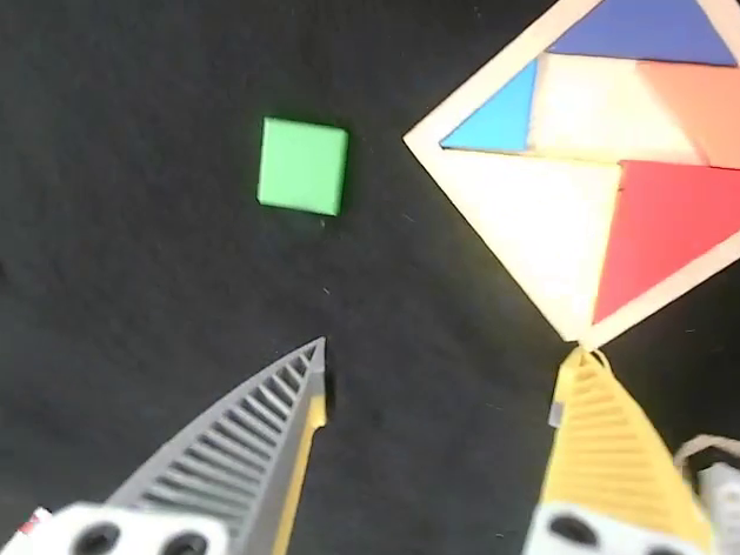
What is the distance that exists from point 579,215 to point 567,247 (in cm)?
1.4

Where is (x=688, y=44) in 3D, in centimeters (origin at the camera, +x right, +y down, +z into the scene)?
(11.6, -8.5, 19.6)

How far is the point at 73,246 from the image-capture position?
0.26m

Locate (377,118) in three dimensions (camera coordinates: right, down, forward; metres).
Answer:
(0.003, -0.067, 0.223)

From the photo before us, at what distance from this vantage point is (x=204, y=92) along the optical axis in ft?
0.76

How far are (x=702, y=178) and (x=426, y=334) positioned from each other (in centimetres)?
12.6

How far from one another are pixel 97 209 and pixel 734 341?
11.46 inches

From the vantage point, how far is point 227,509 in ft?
0.27

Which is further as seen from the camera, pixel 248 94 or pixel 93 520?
pixel 248 94

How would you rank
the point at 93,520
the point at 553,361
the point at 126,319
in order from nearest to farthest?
1. the point at 93,520
2. the point at 553,361
3. the point at 126,319

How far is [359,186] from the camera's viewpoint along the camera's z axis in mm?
233

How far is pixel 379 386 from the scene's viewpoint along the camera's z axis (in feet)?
0.85

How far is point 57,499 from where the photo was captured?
313 mm

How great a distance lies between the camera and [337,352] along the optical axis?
25.7cm

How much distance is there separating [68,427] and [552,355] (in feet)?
0.85

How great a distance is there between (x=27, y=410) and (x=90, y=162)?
150 mm

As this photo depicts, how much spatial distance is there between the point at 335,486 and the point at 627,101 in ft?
0.73

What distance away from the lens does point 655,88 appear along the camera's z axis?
20.3 cm

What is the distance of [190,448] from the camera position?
9.3 cm

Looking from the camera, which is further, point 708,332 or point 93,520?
point 708,332

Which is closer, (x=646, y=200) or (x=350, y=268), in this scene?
(x=646, y=200)

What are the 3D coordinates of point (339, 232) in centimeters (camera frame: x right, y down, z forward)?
(-1.4, -2.0, 24.0)

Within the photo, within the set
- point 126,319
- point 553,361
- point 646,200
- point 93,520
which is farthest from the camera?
point 126,319
